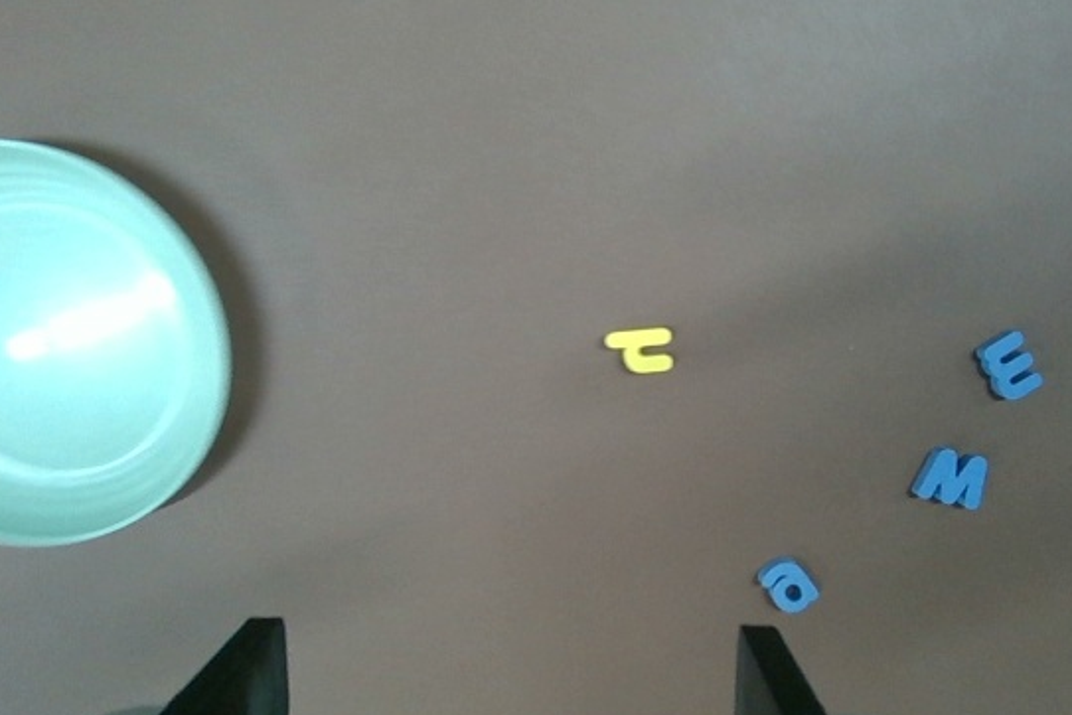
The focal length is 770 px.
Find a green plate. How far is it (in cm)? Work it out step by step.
Pixel: (77, 344)
Edge pixels: (76, 157), (76, 540)
Size in the image = 540 − 157 = 383 px
Physical size ≈ 19.1 cm
Depth = focal length × physical size ÷ size in the image = 770 × 19.1 ÷ 383 = 38.4 cm
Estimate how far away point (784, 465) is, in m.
0.435
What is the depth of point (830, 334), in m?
0.421
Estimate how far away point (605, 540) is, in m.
0.436
